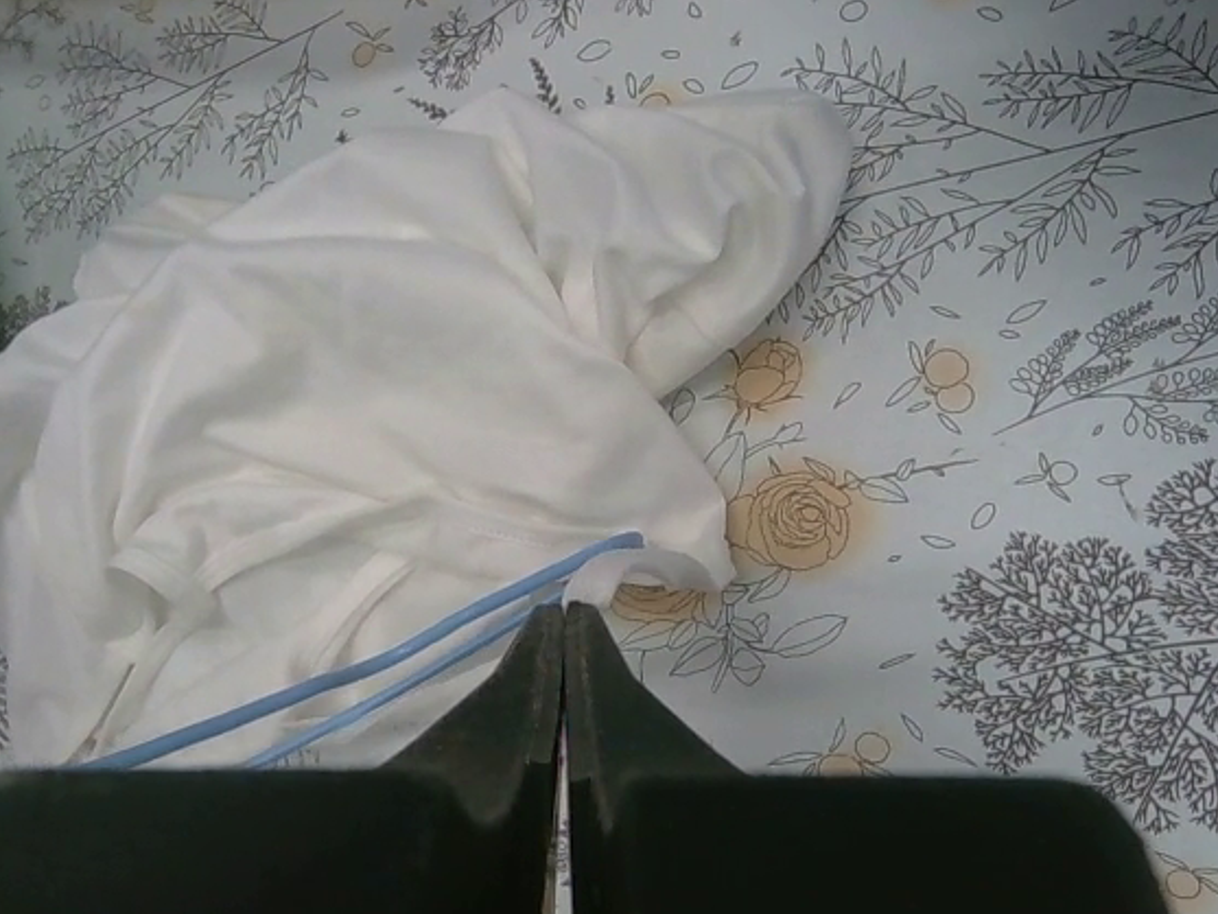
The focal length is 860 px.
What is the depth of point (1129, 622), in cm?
19.8
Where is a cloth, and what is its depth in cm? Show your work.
Location: (322, 407)
Edge pixels: (348, 144), (470, 600)
Span in pixels = √((470 − 348)² + (600 − 144)²) = 472 px
Real span ≈ 13.6 cm
Depth = focal length × real span / span in pixels = 860 × 13.6 / 472 = 24.8 cm
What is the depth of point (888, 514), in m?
0.218
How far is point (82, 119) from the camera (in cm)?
33.4
